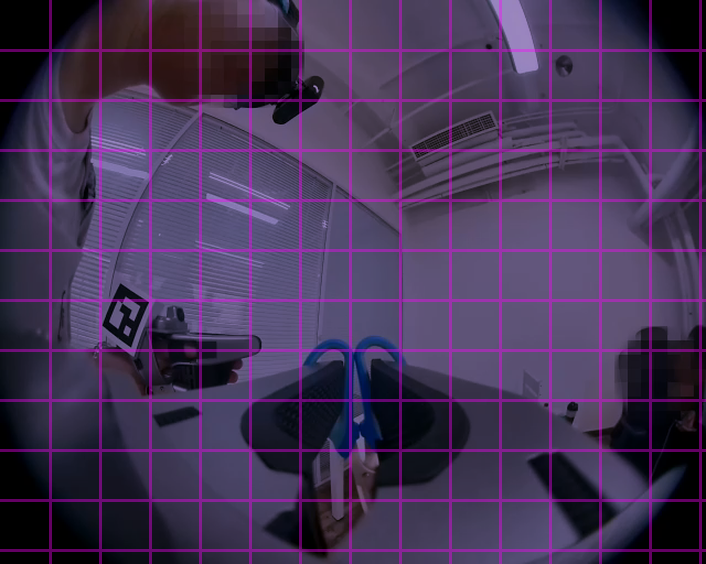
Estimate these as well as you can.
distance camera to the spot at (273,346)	0.802 m.
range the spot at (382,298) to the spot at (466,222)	1.312 m.
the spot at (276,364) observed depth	0.794 m.
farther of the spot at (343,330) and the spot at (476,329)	The spot at (476,329).
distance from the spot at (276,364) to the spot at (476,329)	1.694 m.
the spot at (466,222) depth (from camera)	1.639 m.
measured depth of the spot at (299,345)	0.901 m.
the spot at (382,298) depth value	1.535 m.
